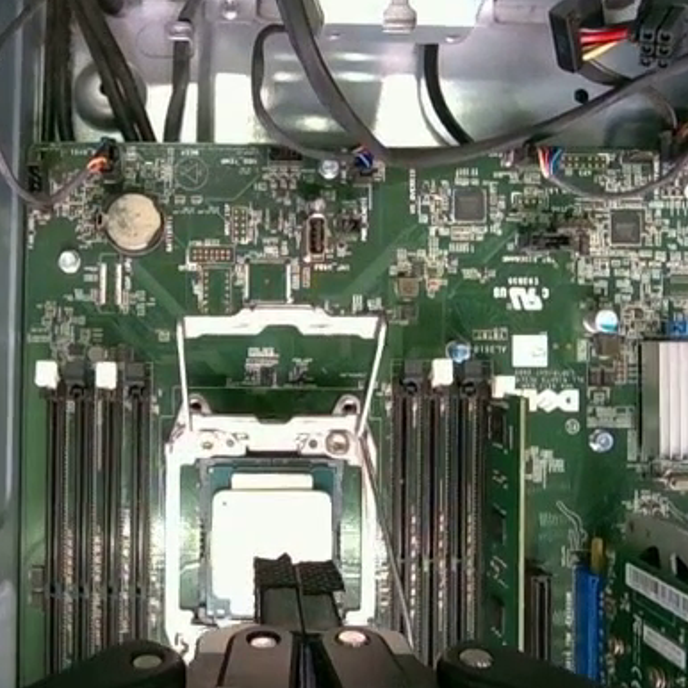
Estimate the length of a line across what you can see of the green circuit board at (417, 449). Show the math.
Real size ≈ 16.6 cm
Edges: (417, 172), (417, 628)
Apparent size = 628 - 172 = 456 px
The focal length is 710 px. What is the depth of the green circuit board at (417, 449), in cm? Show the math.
Depth = focal length * real size / apparent size = 710 * 16.6 / 456 = 25.8 cm
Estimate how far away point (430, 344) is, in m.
0.257
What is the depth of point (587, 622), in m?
0.247
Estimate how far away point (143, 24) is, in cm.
27.7
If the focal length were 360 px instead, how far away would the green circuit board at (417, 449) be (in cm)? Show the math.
Depth = focal length * real size / apparent size = 360 * 16.6 / 456 = 13.1 cm
